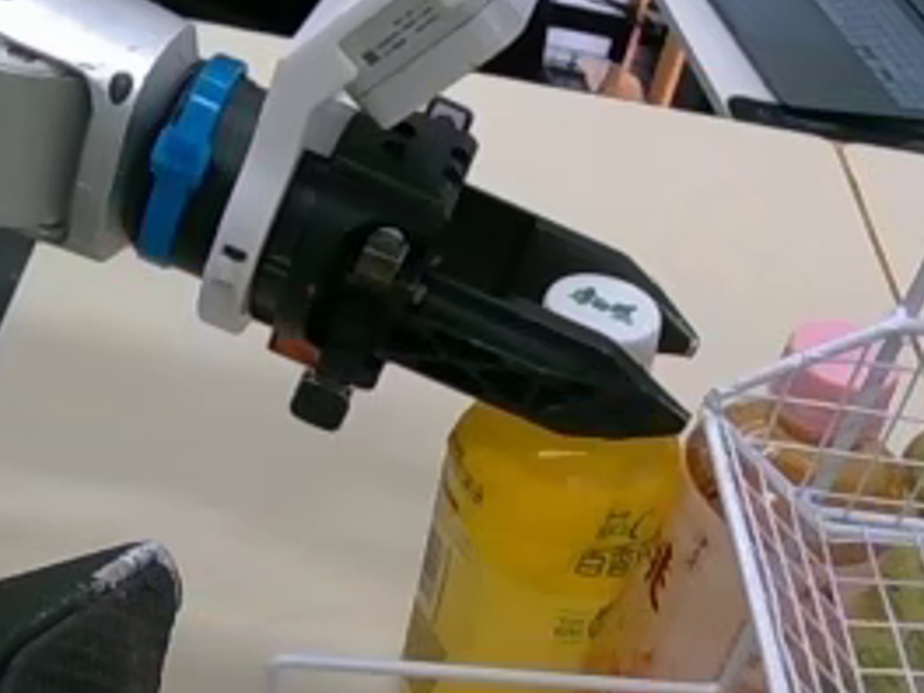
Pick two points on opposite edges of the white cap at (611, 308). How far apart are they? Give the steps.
True size ≈ 2.7 cm
Endpoints: (562, 280), (659, 337)
Size in the image = √((659 - 562)² + (337 - 280)²) = 113 px
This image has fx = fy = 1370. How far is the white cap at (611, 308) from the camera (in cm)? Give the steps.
Distance from the camera = focal length × true size / size in the image = 1370 × 2.7 / 113 = 32.7 cm
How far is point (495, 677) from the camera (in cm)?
32.3
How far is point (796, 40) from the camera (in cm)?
98.6
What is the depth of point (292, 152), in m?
0.286
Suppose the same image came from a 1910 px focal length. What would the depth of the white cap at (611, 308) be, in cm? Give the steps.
Distance from the camera = focal length × true size / size in the image = 1910 × 2.7 / 113 = 45.6 cm
